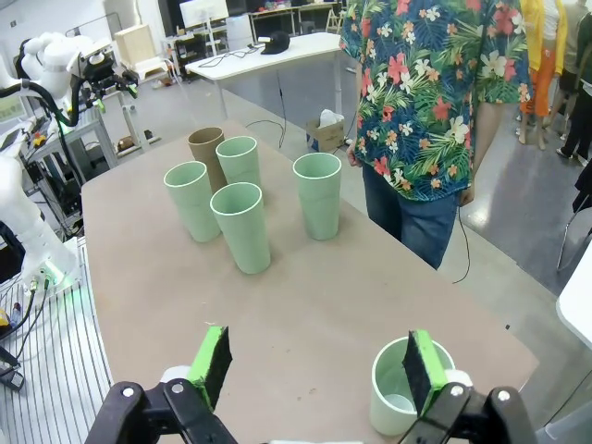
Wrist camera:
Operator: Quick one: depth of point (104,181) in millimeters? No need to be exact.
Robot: 985 mm
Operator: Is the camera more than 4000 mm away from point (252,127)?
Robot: Nope
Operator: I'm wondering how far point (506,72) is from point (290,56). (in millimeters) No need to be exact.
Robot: 1597 mm
